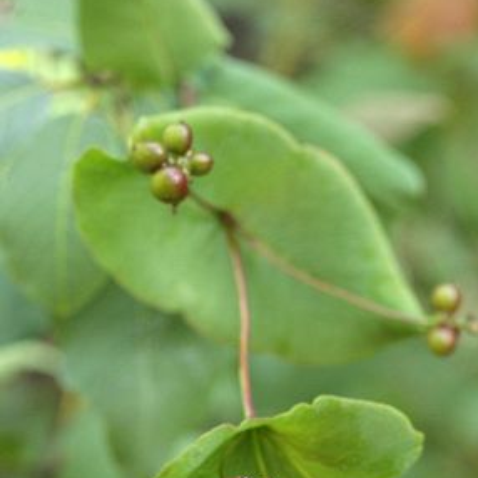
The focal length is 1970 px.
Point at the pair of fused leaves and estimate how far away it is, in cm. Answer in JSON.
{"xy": [276, 238], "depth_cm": 37.0}
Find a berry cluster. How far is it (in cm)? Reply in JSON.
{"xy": [171, 162], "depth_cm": 34.5}
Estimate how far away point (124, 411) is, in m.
0.410
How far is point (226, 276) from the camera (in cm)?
37.3
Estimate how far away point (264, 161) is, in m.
0.361
